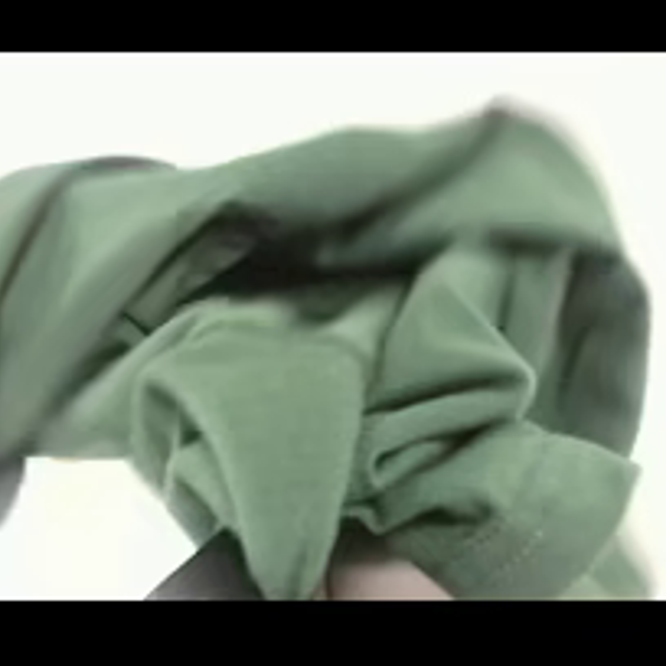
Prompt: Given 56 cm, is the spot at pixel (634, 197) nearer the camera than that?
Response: Yes.

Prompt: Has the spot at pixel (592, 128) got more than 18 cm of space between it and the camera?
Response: Yes.

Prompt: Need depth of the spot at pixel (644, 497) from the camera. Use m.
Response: 0.335 m.

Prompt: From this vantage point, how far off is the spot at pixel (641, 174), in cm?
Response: 34.0 cm.

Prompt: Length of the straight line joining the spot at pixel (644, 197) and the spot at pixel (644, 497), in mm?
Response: 131 mm.

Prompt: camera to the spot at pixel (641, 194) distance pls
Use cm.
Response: 34.0 cm.

